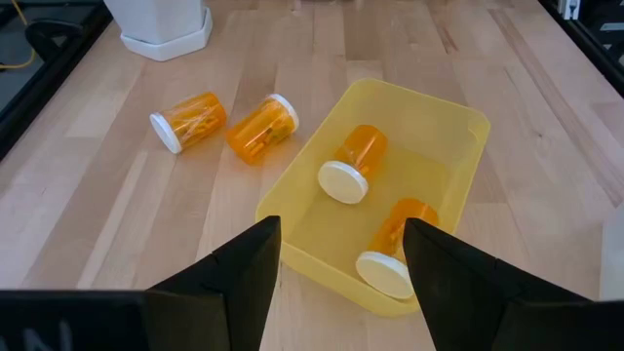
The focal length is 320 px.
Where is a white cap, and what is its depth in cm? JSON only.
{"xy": [163, 130], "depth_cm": 31.2}
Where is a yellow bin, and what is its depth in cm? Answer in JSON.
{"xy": [436, 131], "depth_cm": 30.3}
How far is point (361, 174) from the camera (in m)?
0.274
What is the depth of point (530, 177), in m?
0.313
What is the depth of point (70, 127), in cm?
37.1
